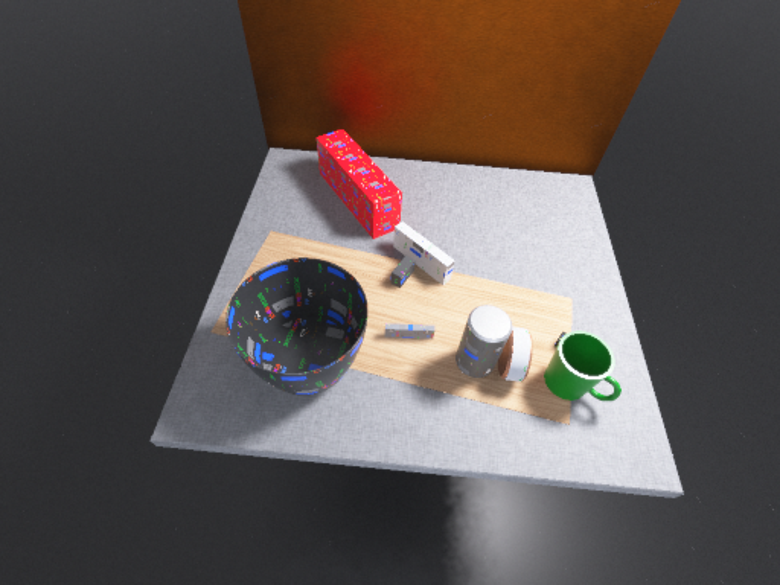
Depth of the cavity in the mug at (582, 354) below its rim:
8.5 cm
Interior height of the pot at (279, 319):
12.6 cm
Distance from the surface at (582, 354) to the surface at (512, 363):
13.5 cm
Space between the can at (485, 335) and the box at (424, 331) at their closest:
4.7 cm
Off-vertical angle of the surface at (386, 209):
0 degrees
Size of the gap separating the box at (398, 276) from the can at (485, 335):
16.1 cm
